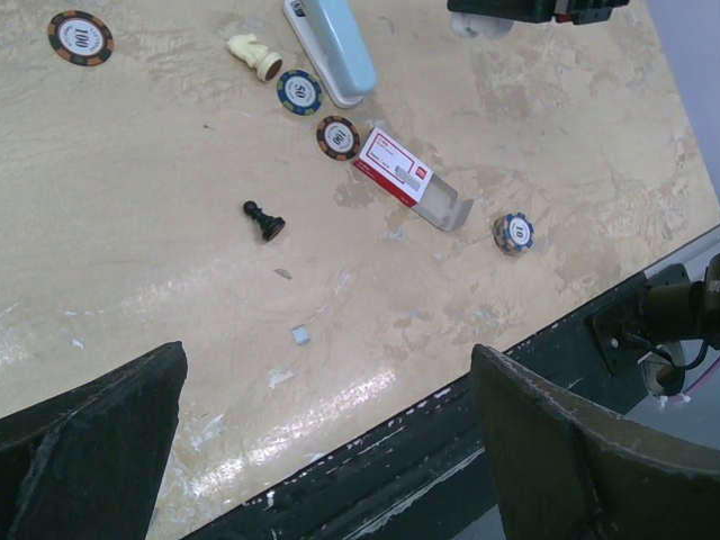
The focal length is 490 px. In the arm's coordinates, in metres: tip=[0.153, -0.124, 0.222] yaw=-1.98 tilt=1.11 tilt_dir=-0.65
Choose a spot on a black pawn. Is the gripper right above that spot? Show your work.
Black pawn: pixel (271, 224)
Where the gripper would land: (204, 365)
Error right in the image: about 0.038 m
Error up in the image: about 0.104 m
Image right, in the arm's axes = (cos(yaw), sin(yaw)) = (cos(-1.98), sin(-1.98)) = (-0.398, -0.917)
Image up, in the arm's axes = (-sin(yaw), cos(yaw)) = (0.917, -0.398)
Move = error right * image right + error up * image up = 0.038 * (-0.398, -0.917) + 0.104 * (0.917, -0.398) = (0.080, -0.076) m
New position = tip + move = (0.153, -0.124) + (0.080, -0.076) = (0.233, -0.200) m
Length of the move = sqrt(0.080^2 + (-0.076)^2) = 0.110 m
Lined up (within 0.02 m)? 0.110 >= 0.02, so no
